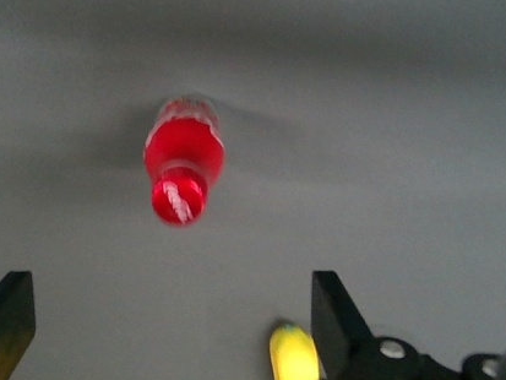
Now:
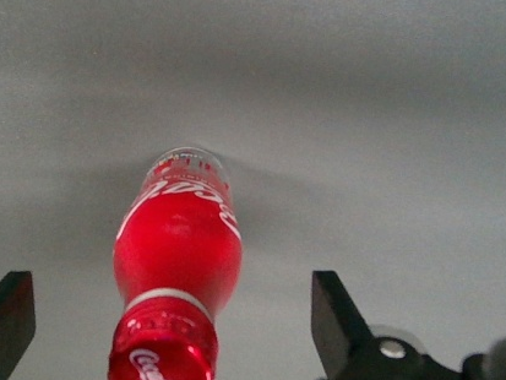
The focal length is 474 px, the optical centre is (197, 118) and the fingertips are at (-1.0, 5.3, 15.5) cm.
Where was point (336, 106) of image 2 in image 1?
[299, 62]
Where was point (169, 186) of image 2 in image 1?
[179, 114]
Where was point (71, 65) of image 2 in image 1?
[102, 31]
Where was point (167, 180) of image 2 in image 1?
[177, 111]
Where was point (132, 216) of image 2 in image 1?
[154, 134]
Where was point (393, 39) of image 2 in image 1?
[339, 14]
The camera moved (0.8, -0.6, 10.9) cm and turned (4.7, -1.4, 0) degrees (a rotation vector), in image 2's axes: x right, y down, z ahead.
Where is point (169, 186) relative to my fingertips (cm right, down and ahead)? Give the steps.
Match in image 1: (179, 114)
Lens distortion: small
Corrected for the turn = (179, 114) rotated by (-4.7, 1.4, 0) degrees = (191, 153)
Shift in y = 153 - 186 = -33 px
Pixels from centre = 153 - 118 = 35 px
Depth = (focal length * move down - pixels from centre * move ahead) / shift = (474 * (-0.6) - 35 * 10.9) / (-33) = (-284.4 - 381.5) / (-33) = -665.9 / (-33) = 20.2 cm
Right of the camera = (x - centre x) * depth / focal length = (169 - 197) * 20.2 / 474 = -1.2 cm
Down from the camera = (y - centre y) * depth / focal length = (186 - 118) * 20.2 / 474 = 2.9 cm
From the fingertips = (right, down, depth) - fingertips = (-1.2, 2.9, 20.2) - (-1.0, 5.3, 15.5) = (-0.2, -2.4, 4.7) cm
Is that point where the fingertips would close? no
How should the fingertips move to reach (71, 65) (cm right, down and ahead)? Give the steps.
Match in image 1: (102, 31)
Lens distortion: small
Corrected for the turn = (102, 31) rotated by (-4.7, 1.4, 0) degrees = (115, 71)
Shift in x = 115 - 71 = 44 px
Pixels from centre = 115 - 197 = -82 px
Depth = (focal length * move right - pixels from centre * move ahead) / shift = (474 * 0.8 - (-82) * 10.9) / 44 = (379.2 - (-893.8)) / 44 = 1273 / 44 = 28.9 cm
Right of the camera = (x - centre x) * depth / focal length = (71 - 197) * 28.9 / 474 = -7.7 cm
Down from the camera = (y - centre y) * depth / focal length = (65 - 118) * 28.9 / 474 = -3.2 cm
From the fingertips = (right, down, depth) - fingertips = (-7.7, -3.2, 28.9) - (-1.0, 5.3, 15.5) = (-6.7, -8.5, 13.4) cm
Is that point where the fingertips would close? no
